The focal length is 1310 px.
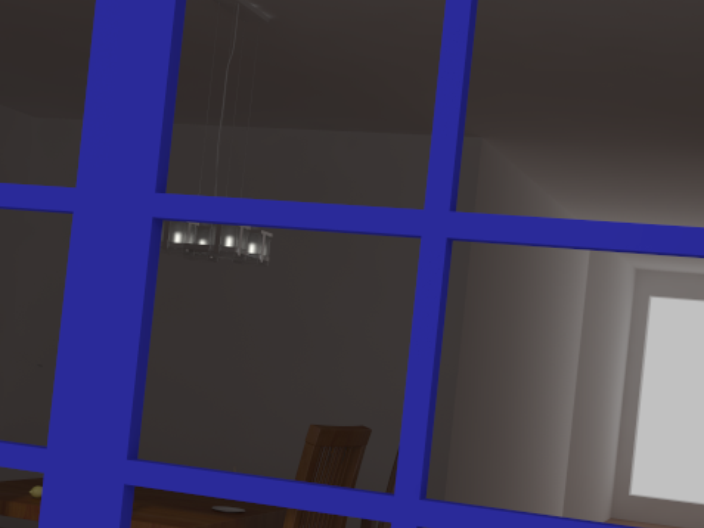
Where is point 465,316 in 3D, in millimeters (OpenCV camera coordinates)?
(593, 275, 6813)

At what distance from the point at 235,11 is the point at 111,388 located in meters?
3.33

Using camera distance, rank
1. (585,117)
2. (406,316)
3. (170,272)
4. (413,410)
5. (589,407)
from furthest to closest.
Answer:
(589,407) > (170,272) > (406,316) > (585,117) > (413,410)

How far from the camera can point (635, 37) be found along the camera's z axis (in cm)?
465

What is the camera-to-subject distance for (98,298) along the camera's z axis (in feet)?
5.46

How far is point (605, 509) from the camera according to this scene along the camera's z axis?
41.0 feet

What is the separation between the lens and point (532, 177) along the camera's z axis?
26.2 ft

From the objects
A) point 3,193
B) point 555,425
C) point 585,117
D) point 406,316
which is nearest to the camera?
point 3,193

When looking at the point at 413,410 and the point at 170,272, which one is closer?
the point at 413,410

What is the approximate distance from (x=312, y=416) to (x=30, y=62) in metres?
2.31

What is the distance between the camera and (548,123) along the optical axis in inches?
248

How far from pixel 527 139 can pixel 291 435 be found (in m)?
2.00

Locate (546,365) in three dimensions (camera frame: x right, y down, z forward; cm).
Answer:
(135, 70, 904)

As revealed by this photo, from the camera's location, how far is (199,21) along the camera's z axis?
5.08 metres

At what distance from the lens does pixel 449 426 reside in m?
6.73

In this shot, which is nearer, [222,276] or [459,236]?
[459,236]

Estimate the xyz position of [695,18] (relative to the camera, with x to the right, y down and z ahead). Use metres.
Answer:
(1.13, -0.80, 4.34)

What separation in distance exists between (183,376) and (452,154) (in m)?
5.87

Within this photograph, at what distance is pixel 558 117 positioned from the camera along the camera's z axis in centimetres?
614

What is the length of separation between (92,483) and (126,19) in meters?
0.59

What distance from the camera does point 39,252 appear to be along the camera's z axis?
7646mm

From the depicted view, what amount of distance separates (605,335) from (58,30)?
23.4 ft

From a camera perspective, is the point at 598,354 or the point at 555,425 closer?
the point at 555,425
